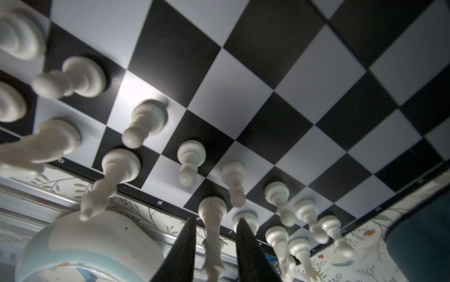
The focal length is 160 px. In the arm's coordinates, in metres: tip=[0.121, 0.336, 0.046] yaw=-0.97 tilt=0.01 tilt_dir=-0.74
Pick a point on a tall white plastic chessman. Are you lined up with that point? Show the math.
Tall white plastic chessman: at (121, 163)
Spot straight below the gripper: (215, 227)
Error right in the image ≈ -0.051 m
Error up in the image ≈ 0.036 m
Image right, in the arm's axes = (cos(yaw), sin(yaw)) = (cos(-0.97), sin(-0.97)) = (0.565, -0.825)
Image up, in the arm's axes = (-sin(yaw), cos(yaw)) = (0.825, 0.565)
Move = error right · image right + error up · image up = -0.051 · (0.565, -0.825) + 0.036 · (0.825, 0.565) = (0.001, 0.062) m
Target = tip + move = (0.121, 0.336) + (0.001, 0.062) = (0.122, 0.398) m
Length of the move = √(0.001² + 0.062²) = 0.062 m
Lined up (within 0.02 m)? 0.062 ≥ 0.02, so no
